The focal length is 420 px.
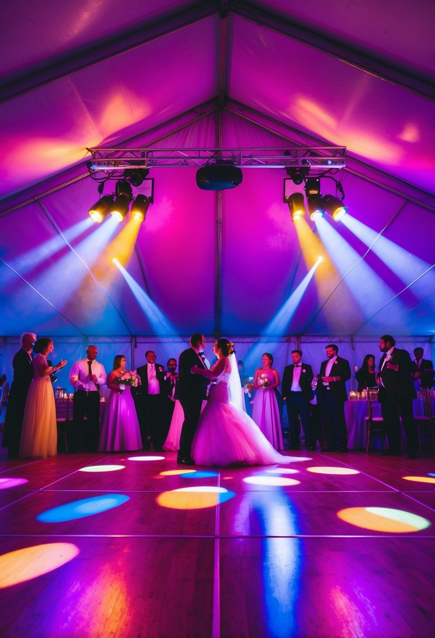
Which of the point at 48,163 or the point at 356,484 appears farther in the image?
the point at 48,163

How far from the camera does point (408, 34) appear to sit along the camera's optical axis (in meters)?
3.96

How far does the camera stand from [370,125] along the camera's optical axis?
215 inches

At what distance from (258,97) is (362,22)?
2667 millimetres

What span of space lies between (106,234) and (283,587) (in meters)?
7.88

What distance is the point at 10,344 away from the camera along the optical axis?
1094 cm

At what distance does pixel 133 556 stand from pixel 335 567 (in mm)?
861

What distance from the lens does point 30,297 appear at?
913 cm

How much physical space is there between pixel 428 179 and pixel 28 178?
595 centimetres

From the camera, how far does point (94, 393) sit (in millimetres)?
6570

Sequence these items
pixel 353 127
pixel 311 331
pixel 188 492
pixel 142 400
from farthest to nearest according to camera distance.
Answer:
1. pixel 311 331
2. pixel 142 400
3. pixel 353 127
4. pixel 188 492

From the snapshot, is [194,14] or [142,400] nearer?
[194,14]

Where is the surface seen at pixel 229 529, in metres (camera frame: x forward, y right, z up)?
(2.19, 0.06, -1.11)

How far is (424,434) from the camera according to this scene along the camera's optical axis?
6836mm

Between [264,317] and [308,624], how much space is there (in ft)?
30.8

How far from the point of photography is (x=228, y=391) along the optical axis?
16.6ft

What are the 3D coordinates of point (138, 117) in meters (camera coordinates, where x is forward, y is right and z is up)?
(6.32, -1.20, 3.07)

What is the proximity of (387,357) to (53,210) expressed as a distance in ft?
19.9

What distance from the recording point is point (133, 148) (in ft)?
20.9

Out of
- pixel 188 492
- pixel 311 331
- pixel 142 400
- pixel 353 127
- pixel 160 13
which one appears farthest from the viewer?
pixel 311 331

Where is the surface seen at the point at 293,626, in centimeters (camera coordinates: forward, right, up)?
(126, 23, -93)

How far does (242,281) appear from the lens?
962 cm

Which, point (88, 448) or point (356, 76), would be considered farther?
point (88, 448)
